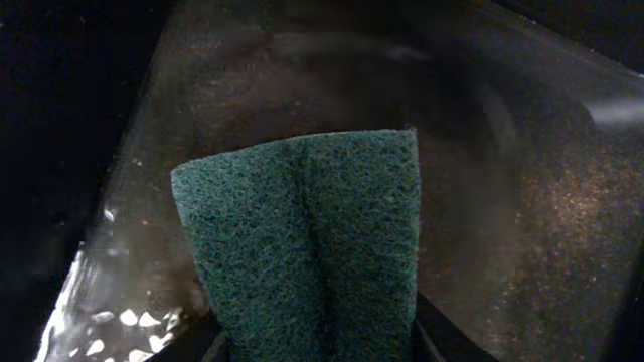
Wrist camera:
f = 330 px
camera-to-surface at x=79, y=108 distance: 7.4cm
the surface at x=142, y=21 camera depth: 8.1cm
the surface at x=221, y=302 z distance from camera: 6.8cm
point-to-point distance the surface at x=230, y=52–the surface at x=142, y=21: 2.3cm
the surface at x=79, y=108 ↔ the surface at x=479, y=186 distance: 11.2cm
